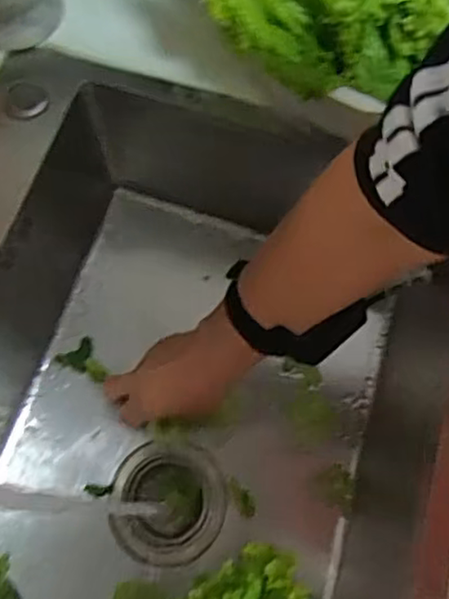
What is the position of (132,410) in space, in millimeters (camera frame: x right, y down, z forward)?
(-83, 99, 593)

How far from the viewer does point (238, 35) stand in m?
0.45

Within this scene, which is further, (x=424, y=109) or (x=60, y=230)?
(x=60, y=230)

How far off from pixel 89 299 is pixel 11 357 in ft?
0.33

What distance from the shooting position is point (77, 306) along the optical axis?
68.0cm

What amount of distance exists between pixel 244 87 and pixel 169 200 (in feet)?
0.64

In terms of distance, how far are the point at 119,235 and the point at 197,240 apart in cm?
8.5

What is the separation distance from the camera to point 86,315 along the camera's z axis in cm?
68.1

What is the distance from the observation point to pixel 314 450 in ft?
2.13

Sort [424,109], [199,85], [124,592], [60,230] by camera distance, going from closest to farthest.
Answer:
[424,109] < [124,592] < [199,85] < [60,230]

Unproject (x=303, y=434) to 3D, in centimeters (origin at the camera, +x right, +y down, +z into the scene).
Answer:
(7.7, 13.1, 65.1)

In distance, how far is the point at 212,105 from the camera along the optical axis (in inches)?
21.07

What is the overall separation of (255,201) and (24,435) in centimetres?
31.7

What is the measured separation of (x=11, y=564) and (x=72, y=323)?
0.23 m

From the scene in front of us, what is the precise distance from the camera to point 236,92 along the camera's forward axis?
21.49 inches

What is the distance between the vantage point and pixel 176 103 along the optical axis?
54.2cm

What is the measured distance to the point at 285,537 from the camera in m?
0.64

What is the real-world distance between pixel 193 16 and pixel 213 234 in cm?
23.7

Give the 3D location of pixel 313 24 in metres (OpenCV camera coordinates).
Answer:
(0.066, -0.203, 0.458)

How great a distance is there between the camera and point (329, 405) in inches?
25.80

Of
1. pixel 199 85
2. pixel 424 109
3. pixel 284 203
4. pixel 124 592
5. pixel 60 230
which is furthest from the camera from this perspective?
pixel 60 230

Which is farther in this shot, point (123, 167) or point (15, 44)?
point (123, 167)

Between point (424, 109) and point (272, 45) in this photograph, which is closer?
point (424, 109)
